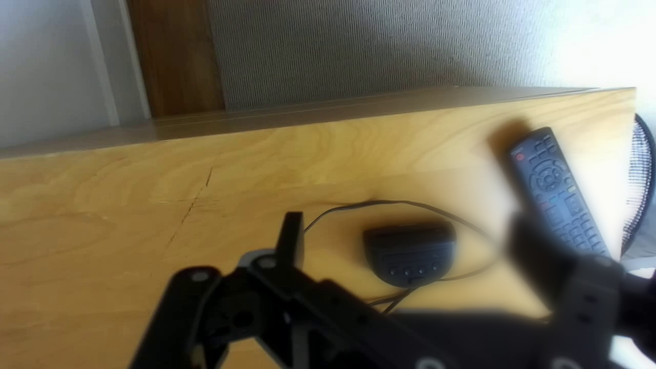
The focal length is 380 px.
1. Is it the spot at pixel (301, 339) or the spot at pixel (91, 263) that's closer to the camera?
the spot at pixel (301, 339)
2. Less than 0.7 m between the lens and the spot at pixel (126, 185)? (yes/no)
yes
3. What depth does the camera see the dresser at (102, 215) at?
0.41 m
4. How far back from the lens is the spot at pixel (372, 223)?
0.42 m
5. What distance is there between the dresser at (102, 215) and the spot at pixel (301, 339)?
0.40 m
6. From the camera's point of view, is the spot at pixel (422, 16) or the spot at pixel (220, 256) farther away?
the spot at pixel (422, 16)
